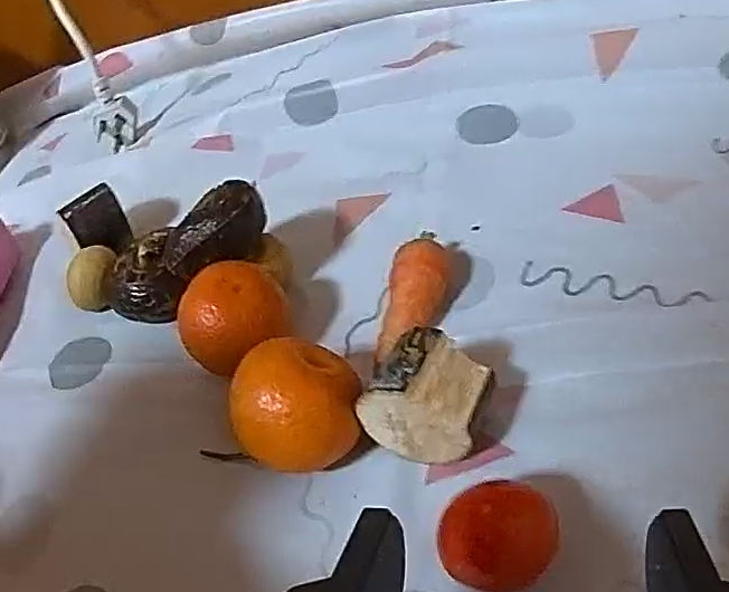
Q1. Please determine whether point (76, 327) is closer to the camera than point (481, 305). (Y/N)
A1. N

Q2. If I'm looking through this camera, how far away is point (543, 211) in millimetres?
A2. approx. 272 mm

Q3. I'd like to know which is nearer the camera: point (488, 573) or point (379, 295).
A3. point (488, 573)

Q4. Quick sanity check: point (690, 459) more than 95 mm out from the camera? (Y/N)
A4. Y

